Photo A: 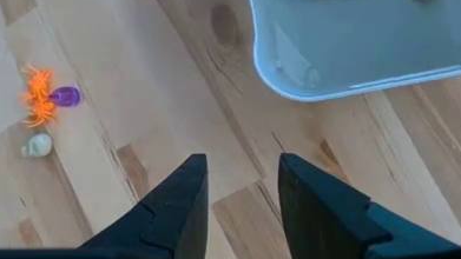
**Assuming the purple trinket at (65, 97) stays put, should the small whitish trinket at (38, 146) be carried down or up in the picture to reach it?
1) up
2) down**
1

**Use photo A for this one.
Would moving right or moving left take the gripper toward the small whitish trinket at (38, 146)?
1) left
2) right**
1

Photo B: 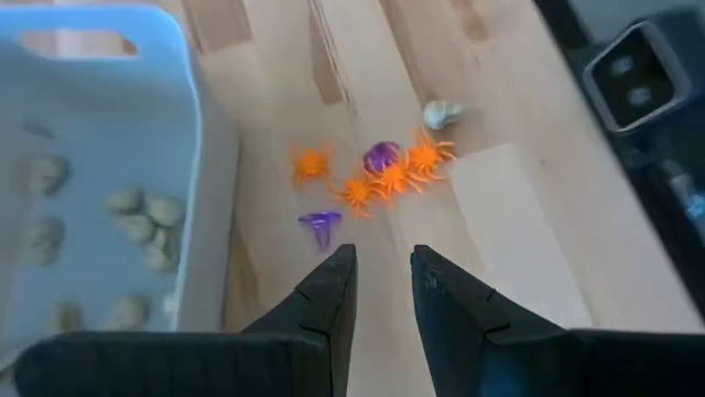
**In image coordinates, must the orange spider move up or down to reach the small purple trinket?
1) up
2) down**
2

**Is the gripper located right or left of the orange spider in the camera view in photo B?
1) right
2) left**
2

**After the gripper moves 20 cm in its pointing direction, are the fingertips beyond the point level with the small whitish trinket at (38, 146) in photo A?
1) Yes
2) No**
1

